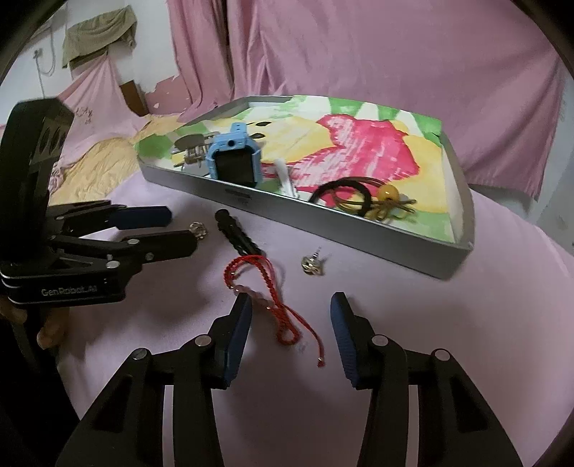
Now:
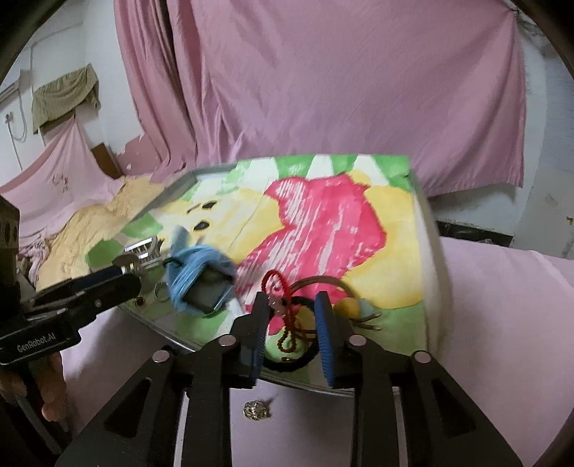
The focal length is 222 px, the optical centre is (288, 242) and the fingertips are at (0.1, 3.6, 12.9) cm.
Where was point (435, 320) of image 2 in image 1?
[458, 226]
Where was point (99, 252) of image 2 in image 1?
[150, 145]
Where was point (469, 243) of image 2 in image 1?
[489, 201]
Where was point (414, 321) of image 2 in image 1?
[441, 222]
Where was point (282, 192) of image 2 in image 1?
[333, 124]
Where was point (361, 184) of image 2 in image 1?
[401, 131]
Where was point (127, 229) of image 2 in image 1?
[180, 130]
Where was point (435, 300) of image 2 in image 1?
[458, 215]
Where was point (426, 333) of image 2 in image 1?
[451, 230]
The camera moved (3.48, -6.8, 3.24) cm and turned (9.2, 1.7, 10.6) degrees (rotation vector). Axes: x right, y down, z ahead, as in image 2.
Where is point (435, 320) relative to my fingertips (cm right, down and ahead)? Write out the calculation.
Same point in image 1: (458, 226)
Lens distortion: too large to triangulate
Estimated depth ~ 10.9 cm
Right of the camera ~ 9.1 cm
Down from the camera ~ 4.8 cm
Offset = (right, down, depth) - fingertips = (9.1, 4.8, 10.9) - (0.1, 3.6, 12.9) = (9.0, 1.2, -2.0) cm
If I closed now, would that point be between the fingertips? no
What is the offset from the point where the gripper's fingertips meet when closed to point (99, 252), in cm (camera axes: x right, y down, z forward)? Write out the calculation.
Same point in image 1: (150, 145)
Lens distortion: too large to triangulate
Estimated depth ~ 20.2 cm
Right of the camera ~ -23.8 cm
Down from the camera ~ 1.3 cm
Offset = (right, down, depth) - fingertips = (-23.8, 1.3, 20.2) - (0.1, 3.6, 12.9) = (-23.9, -2.3, 7.3) cm
If I closed now, would that point be between the fingertips? no
